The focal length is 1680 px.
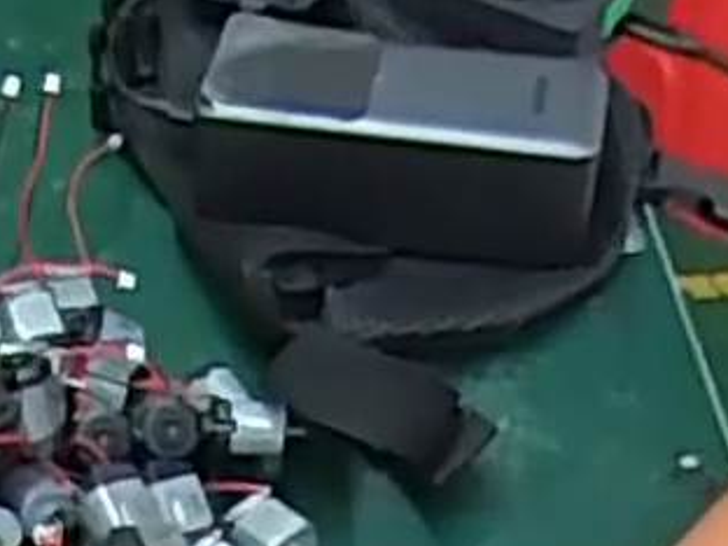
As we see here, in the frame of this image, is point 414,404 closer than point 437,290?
Yes

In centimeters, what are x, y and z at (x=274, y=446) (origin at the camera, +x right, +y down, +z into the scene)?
(-2.5, 4.9, 47.3)

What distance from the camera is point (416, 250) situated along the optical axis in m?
0.56

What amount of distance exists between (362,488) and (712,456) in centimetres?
10.3

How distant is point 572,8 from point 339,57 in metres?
0.10

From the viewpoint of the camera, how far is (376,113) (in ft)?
1.75

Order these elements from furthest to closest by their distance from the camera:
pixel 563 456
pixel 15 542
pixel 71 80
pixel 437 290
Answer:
1. pixel 71 80
2. pixel 437 290
3. pixel 563 456
4. pixel 15 542

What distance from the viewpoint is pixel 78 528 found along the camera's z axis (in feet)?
1.48

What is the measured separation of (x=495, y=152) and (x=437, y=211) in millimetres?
29

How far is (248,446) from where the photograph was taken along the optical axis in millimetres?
472

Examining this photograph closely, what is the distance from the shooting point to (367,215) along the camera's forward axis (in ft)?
1.82

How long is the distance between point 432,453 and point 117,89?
210mm

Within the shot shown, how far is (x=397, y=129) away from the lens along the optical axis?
53.5 cm

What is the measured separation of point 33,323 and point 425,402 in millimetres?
122

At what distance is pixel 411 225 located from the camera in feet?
1.82

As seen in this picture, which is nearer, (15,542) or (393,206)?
(15,542)

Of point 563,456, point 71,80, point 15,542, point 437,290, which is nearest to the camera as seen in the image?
point 15,542

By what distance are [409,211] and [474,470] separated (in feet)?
0.34

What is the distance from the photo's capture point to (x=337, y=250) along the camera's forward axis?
1.766 ft

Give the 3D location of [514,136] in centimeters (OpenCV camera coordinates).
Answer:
(4.7, -4.3, 53.4)

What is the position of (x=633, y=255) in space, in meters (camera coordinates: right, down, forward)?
(0.089, -0.006, 0.568)

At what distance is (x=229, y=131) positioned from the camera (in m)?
0.54

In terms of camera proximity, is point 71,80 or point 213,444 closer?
point 213,444
